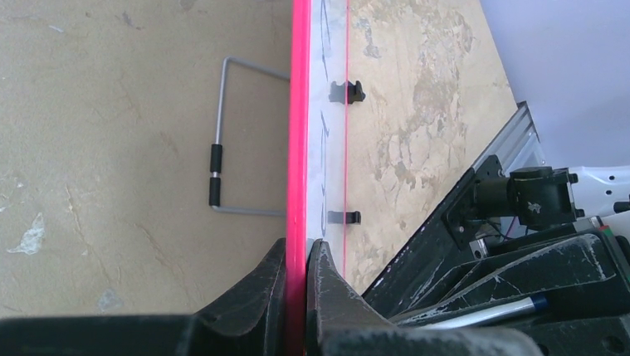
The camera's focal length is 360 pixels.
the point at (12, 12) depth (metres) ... 0.264
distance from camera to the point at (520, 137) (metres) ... 0.728
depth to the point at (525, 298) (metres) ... 0.189
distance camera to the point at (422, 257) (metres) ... 0.501
